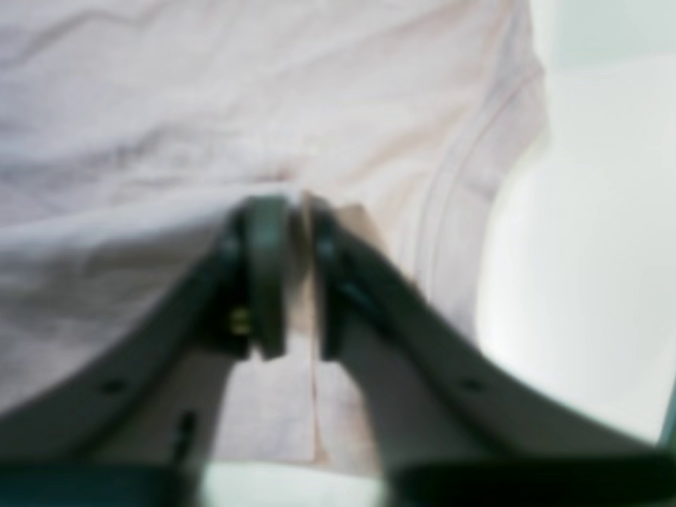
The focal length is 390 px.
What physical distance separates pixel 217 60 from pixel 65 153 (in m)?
0.078

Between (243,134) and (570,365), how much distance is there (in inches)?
7.48

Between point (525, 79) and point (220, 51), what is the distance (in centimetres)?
14.3

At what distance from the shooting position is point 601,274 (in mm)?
202

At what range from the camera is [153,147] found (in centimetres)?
15.3

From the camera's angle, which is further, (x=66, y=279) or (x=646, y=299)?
(x=646, y=299)

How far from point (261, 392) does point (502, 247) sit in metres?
0.131

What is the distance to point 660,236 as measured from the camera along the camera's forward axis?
0.206m

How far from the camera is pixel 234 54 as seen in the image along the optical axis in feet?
0.566

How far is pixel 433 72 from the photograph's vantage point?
186mm

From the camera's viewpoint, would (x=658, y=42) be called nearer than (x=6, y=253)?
No

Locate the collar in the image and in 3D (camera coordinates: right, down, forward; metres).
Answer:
(463, 177), at (0.058, -0.036, 0.187)

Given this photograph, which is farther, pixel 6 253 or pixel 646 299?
pixel 646 299

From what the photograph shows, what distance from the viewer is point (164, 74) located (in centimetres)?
16.3

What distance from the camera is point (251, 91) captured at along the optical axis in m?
0.172

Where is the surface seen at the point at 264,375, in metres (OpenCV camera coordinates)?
(-0.032, 0.053, 0.163)

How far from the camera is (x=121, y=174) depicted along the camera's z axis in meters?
0.153

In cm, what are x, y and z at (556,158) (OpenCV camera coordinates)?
(10.3, -4.6, 19.7)
